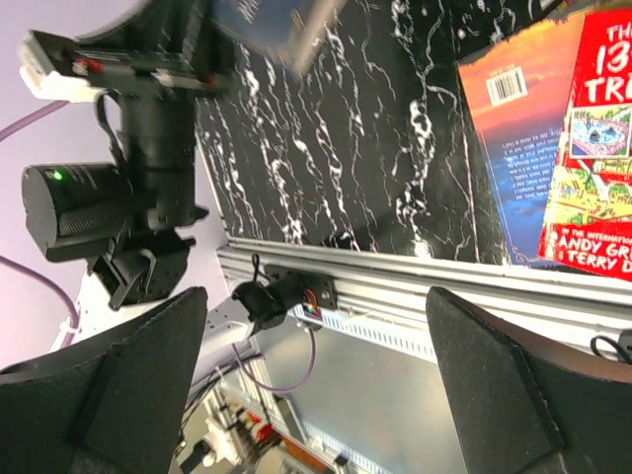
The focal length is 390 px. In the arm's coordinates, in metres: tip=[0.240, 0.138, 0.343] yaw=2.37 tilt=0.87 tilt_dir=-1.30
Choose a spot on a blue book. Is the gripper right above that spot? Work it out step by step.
Blue book: pixel (283, 30)
Spot straight below the gripper: (556, 153)
Offset right in the image ≈ -0.142 m
Offset up in the image ≈ 0.093 m
Image right, in the arm's axes = (cos(yaw), sin(yaw)) = (cos(2.37), sin(2.37)) = (-0.717, 0.697)
Image up, in the arm's axes = (-sin(yaw), cos(yaw)) = (-0.697, -0.717)
Move = offset right · image right + offset up · image up = -0.142 · (-0.717, 0.697) + 0.093 · (-0.697, -0.717) = (0.037, -0.166) m
Target = tip + move = (0.240, 0.138) + (0.037, -0.166) = (0.277, -0.028) m
Distance to move = √(0.037² + (-0.166)²) = 0.170 m
Lined up (within 0.02 m)? 0.170 ≥ 0.02, so no
